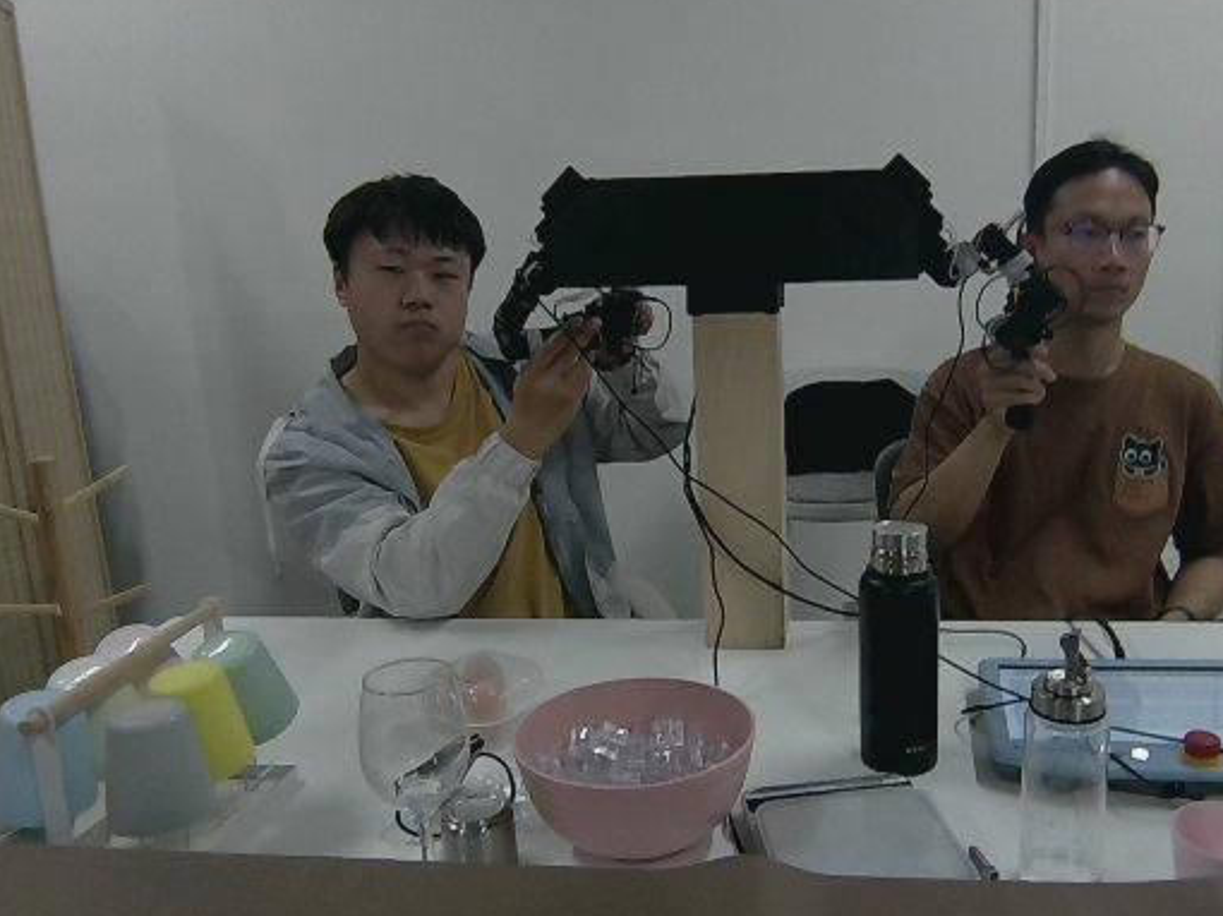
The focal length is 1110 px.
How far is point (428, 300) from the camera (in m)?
1.40
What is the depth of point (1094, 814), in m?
0.80
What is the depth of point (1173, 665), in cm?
110.9
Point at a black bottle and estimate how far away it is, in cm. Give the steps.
Position in the image: (895, 595)
Edges: (859, 648), (936, 648)
Size in pixels = 936 - 859 = 77 px
Physical size ~ 6.7 cm
Depth = focal length * physical size / size in pixels = 1110 * 6.7 / 77 = 96.6 cm
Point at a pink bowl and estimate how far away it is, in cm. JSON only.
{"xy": [624, 823], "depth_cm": 80.2}
